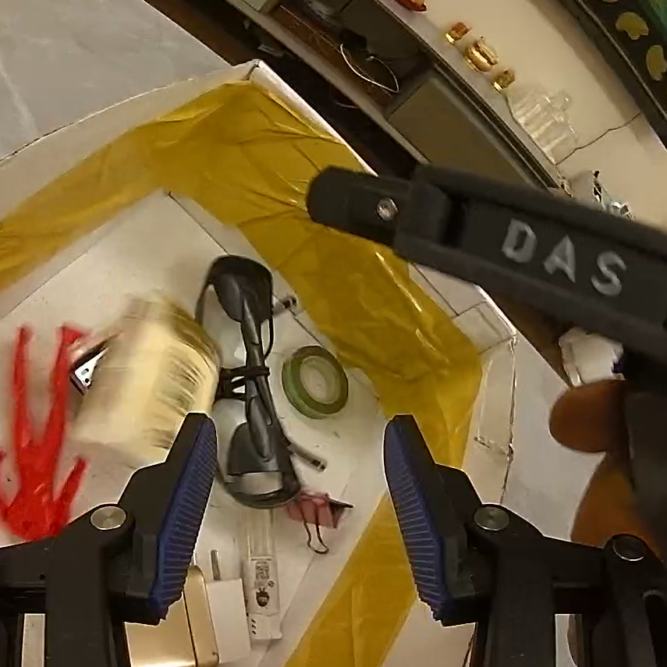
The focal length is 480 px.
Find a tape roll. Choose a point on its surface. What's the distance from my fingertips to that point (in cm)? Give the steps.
Where the fingertips would meet: at (297, 427), depth: about 13.1 cm
Tape roll: at (313, 380), depth: about 31.2 cm
Forward = object depth - fingertip depth = 31.2 - 13.1 = 18.1 cm
Right of the fingertips: about 1.1 cm
Down from the fingertips: about 1.6 cm
Straight-line distance = sqrt(forward^2 + right^2 + down^2) = sqrt(18.1^2 + 1.1^2 + 1.6^2) = 18.2 cm
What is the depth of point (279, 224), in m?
0.293
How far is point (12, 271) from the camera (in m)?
0.187
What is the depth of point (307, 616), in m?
0.225
